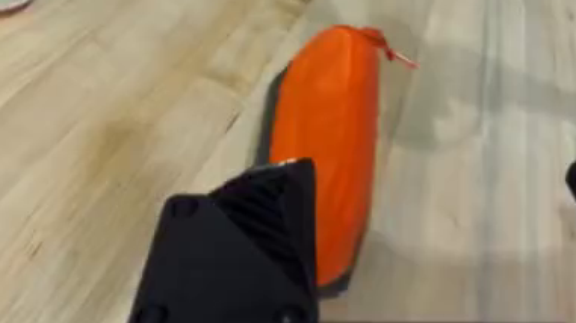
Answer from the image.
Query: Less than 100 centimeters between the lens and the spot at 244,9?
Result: yes
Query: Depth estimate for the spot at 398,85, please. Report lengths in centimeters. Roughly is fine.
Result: about 57 centimeters
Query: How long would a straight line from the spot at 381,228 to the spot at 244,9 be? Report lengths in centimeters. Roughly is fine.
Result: about 26 centimeters
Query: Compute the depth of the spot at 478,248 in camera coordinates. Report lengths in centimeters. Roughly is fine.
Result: about 47 centimeters
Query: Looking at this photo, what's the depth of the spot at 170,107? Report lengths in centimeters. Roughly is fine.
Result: about 44 centimeters
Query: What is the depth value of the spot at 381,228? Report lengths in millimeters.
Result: about 439 millimeters
